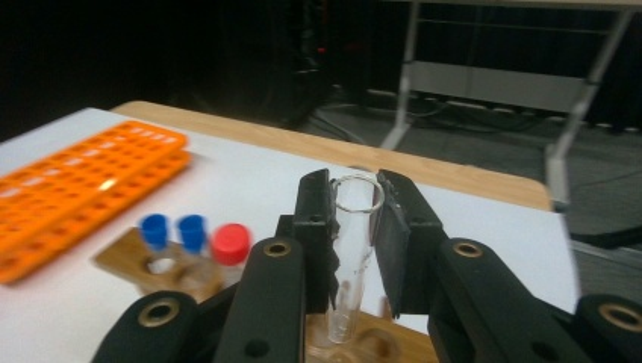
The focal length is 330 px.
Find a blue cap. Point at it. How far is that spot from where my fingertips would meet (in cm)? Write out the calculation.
Where the fingertips would meet: at (346, 200), depth: about 11.2 cm
Blue cap: at (193, 223), depth: about 19.3 cm
Ahead = object depth - fingertip depth = 19.3 - 11.2 = 8.1 cm
Right of the fingertips: about -8.3 cm
Down from the fingertips: about 1.8 cm
Straight-line distance = sqrt(ahead^2 + right^2 + down^2) = sqrt(8.1^2 + (-8.3)^2 + 1.8^2) = 11.7 cm
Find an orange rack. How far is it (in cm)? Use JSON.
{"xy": [70, 191], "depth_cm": 34.6}
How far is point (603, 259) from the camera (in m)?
1.085
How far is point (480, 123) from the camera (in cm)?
189.7
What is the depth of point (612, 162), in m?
1.535
